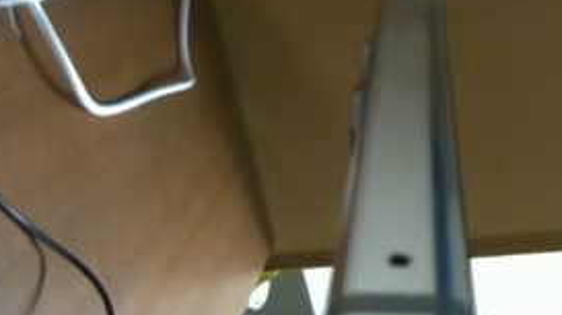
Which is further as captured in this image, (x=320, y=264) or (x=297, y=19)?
(x=320, y=264)

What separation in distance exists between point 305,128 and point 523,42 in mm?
293

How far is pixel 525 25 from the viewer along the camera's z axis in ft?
2.445

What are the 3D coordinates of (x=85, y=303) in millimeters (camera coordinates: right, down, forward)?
(-135, 105, 503)

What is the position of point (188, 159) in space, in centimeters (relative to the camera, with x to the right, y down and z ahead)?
(-9.0, 0.4, 71.7)

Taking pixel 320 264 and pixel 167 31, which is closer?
pixel 167 31

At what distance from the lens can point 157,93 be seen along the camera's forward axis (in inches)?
25.64

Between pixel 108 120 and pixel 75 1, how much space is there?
0.304 ft

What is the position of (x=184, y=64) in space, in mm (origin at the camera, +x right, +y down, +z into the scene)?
(-95, -94, 738)

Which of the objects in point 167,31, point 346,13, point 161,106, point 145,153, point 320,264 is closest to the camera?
point 145,153

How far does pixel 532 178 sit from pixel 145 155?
46.4cm

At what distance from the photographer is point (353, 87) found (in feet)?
2.743

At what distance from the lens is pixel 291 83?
2.825 feet

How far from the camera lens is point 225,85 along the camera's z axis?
85.4 centimetres

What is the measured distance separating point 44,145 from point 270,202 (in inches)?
18.44

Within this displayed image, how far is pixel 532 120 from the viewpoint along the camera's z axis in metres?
0.776

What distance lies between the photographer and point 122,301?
0.551 m

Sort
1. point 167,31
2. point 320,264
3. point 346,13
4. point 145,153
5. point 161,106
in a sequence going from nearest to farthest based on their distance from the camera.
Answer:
point 145,153
point 161,106
point 167,31
point 346,13
point 320,264

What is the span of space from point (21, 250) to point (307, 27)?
0.476m

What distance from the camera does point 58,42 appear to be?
0.501 meters

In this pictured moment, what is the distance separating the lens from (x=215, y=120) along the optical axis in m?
0.804

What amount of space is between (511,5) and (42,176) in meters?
0.528

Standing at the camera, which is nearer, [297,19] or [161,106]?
[161,106]
